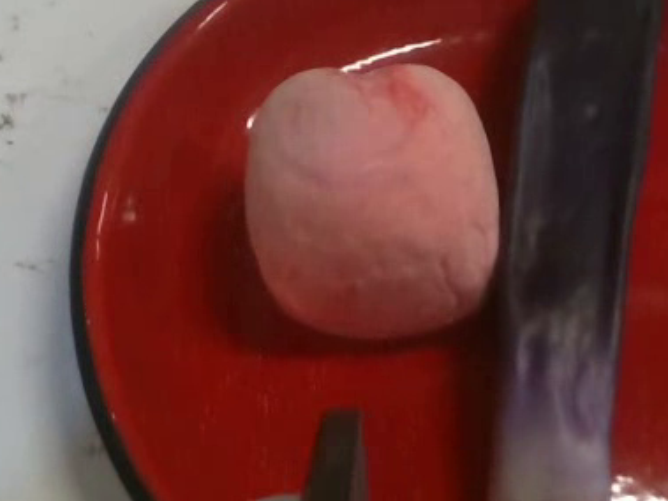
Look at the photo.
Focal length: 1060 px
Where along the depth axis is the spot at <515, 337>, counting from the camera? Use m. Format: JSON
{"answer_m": 0.266}
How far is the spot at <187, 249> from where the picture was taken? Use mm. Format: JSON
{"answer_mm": 303}
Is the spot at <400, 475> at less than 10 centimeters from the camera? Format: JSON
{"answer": false}
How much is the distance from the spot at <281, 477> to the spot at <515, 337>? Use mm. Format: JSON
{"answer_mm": 70}
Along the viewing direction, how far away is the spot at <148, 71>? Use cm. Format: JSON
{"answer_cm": 29.6}
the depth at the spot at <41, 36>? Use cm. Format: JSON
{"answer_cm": 34.7}
